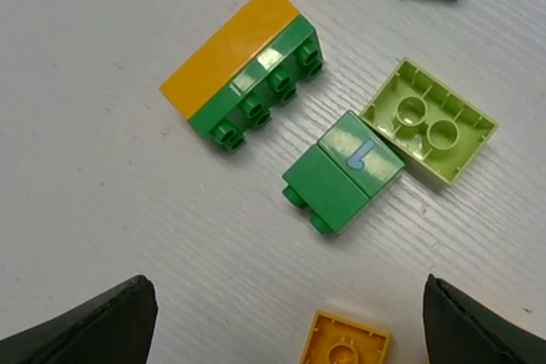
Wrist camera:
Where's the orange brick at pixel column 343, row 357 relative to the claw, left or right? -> right
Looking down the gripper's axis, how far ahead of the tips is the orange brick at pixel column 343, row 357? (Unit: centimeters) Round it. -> 2cm
